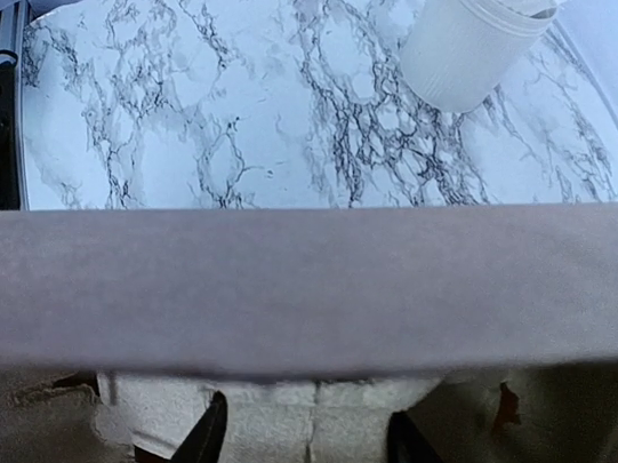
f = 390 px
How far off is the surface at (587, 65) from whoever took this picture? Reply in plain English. The camera is 0.440 metres from the surface at (587, 65).
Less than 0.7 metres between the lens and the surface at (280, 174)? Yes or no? Yes.
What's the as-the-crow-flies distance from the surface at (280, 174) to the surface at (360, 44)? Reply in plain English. It's about 0.178 metres.
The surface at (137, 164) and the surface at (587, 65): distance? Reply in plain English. Straight line: 0.602 metres.
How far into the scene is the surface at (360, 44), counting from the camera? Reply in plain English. Its depth is about 0.393 metres.
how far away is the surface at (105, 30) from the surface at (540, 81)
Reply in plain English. Somewhere around 0.529 metres.
